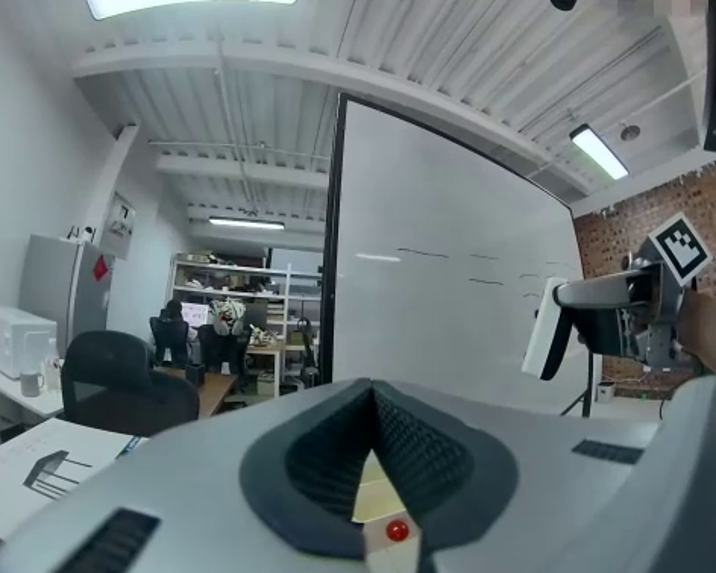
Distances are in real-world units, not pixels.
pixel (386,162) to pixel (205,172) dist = 304.3 cm
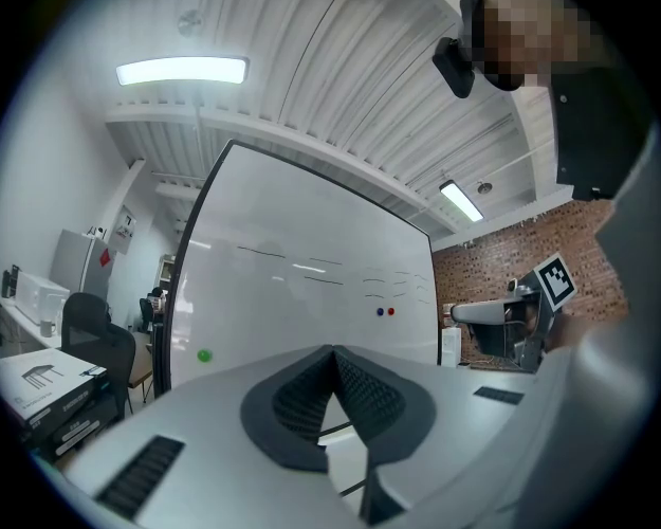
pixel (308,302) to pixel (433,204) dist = 309.5 cm
